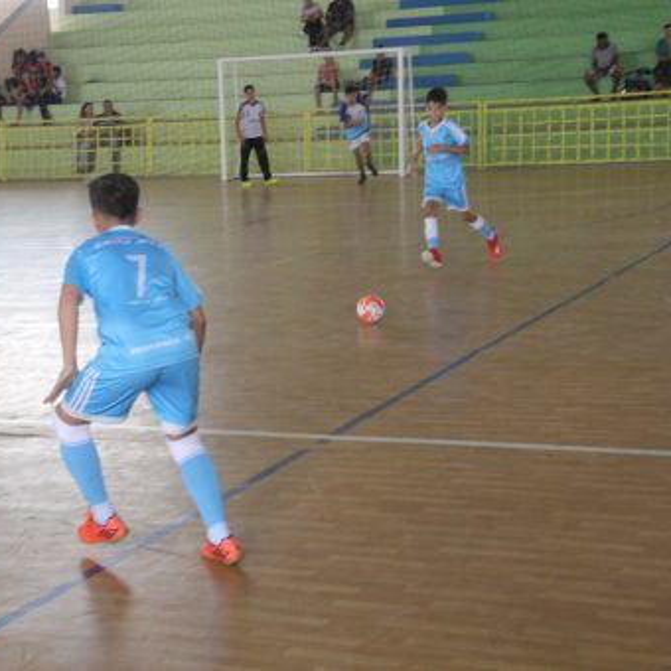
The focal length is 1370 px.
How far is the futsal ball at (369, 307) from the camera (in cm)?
1032.0
